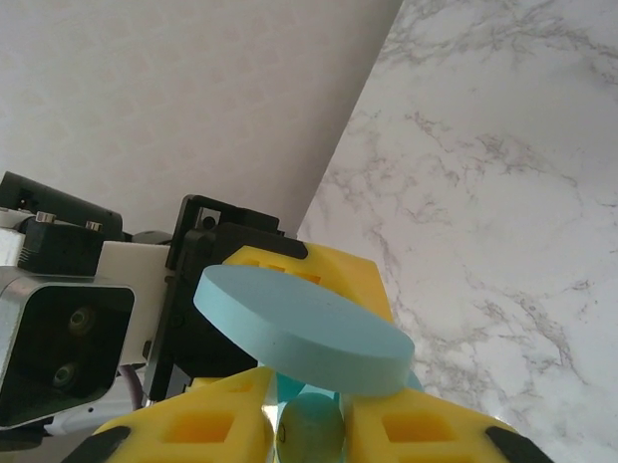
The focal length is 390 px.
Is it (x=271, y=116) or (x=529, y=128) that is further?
(x=271, y=116)

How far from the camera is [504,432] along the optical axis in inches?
2.46

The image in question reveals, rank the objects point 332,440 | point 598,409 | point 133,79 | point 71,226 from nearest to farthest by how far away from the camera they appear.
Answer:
point 332,440, point 71,226, point 598,409, point 133,79

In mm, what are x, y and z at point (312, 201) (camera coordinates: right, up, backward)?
(6, 55, -728)

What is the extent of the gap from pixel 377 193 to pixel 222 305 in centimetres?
51.4

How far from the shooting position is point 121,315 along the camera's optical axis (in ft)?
0.446

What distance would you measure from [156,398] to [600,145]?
39.5cm

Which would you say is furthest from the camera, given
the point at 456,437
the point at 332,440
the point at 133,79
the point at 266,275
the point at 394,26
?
the point at 394,26

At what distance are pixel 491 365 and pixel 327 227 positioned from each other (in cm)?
35.3

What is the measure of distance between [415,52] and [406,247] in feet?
0.997

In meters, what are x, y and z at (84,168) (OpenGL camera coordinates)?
(-0.344, 0.096, -0.598)

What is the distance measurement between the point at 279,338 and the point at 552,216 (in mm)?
371

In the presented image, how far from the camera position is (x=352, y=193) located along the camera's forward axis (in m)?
0.630

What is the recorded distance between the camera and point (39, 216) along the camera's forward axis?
12.3 cm

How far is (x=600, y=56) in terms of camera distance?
0.363 meters

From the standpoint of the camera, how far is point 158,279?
0.167m

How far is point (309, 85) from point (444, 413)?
0.706 m

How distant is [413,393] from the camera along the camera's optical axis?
0.076 meters

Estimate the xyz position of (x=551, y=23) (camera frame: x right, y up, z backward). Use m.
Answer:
(0.255, 0.219, -0.414)

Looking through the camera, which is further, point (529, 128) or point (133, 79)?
point (133, 79)

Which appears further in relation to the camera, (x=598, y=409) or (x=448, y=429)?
(x=598, y=409)

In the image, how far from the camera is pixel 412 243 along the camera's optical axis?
498 mm

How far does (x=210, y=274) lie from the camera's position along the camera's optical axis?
9.8 centimetres
